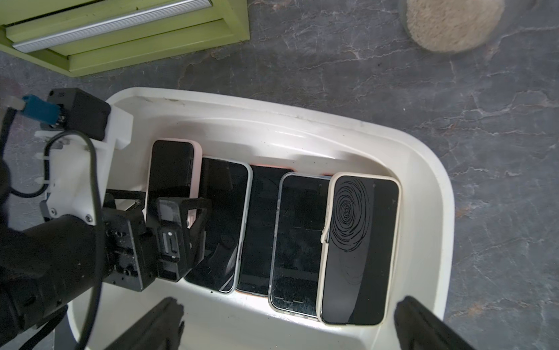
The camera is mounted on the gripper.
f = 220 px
### Nearer to camera: the surface at column 440, row 269, or the surface at column 241, row 161?
the surface at column 440, row 269

### How far away does the surface at column 454, row 18 sit from the point where this was shot in cm?
21.8 centimeters

### Next: the surface at column 166, row 82 or the surface at column 252, row 200, which is closer to the camera?
the surface at column 252, row 200

### Need depth of the surface at column 168, row 116 from the camera. (Unit: cm)
27.5 centimeters

### Is the separation between the surface at column 210, row 53 and the camera under 43 centimeters? Yes or no?
yes

